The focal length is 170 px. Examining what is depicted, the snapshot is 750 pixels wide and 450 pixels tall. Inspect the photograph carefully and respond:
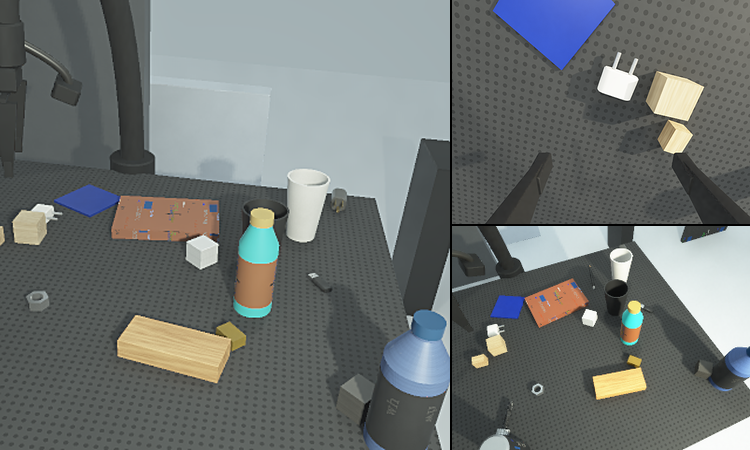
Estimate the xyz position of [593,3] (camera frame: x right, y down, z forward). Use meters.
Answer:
(-0.007, -0.106, 0.171)

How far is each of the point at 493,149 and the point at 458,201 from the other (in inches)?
5.03

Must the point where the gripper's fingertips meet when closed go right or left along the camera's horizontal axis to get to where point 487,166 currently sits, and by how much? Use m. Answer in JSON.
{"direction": "left", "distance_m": 0.173}

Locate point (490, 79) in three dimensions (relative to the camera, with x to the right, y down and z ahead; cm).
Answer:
(-12.9, -3.8, 20.5)

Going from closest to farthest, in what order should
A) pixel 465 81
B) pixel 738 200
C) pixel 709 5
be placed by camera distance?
pixel 709 5, pixel 465 81, pixel 738 200

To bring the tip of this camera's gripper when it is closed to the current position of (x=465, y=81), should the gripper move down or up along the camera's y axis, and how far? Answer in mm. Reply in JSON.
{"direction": "up", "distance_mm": 71}

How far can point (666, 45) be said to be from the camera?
18.8 cm

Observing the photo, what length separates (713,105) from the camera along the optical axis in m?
0.214

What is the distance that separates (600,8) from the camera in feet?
0.565

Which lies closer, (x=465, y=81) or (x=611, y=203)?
(x=465, y=81)

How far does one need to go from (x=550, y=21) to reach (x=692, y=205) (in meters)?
0.327

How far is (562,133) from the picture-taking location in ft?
0.760

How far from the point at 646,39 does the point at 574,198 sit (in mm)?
249

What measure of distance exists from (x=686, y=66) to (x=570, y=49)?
12.9cm

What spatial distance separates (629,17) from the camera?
0.179 metres

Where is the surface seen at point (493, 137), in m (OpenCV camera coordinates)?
(-0.144, 0.033, 0.235)

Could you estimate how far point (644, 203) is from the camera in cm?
27.9

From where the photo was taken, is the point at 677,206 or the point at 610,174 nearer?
the point at 610,174

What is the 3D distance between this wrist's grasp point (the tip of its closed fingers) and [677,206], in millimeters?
222

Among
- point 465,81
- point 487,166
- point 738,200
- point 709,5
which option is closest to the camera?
point 709,5

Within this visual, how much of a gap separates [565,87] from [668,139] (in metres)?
0.137

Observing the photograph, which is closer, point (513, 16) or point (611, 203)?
point (513, 16)

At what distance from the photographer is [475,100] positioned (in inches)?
8.46

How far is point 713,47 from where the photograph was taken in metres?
0.188

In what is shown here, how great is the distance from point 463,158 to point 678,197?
324 millimetres

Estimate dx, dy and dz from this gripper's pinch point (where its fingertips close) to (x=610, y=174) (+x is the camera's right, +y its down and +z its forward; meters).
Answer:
(0.005, 0.057, 0.129)

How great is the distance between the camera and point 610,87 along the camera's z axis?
185mm
